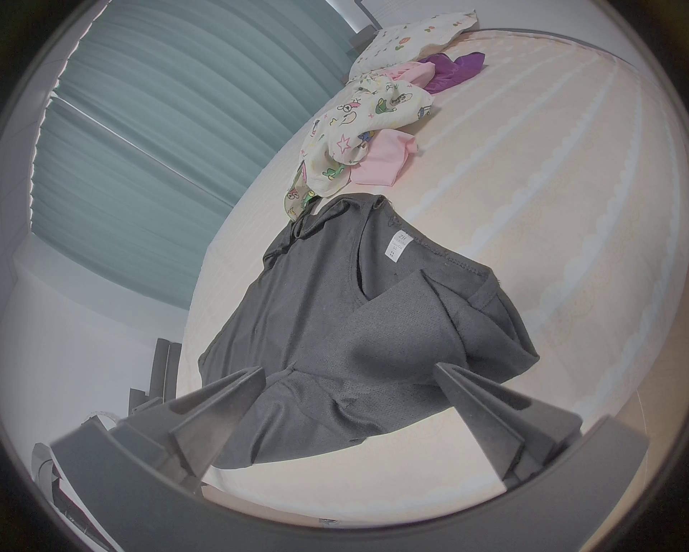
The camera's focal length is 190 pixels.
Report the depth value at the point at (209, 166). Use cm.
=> About 112.7 cm.
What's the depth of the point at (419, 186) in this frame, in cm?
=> Approximately 20.3 cm.
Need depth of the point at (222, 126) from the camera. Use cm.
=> The point at (222, 126) sits about 96.2 cm away.
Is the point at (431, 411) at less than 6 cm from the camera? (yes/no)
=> no
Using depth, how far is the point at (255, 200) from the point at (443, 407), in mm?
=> About 880 mm.
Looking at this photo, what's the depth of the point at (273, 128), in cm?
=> Close to 111.2 cm.
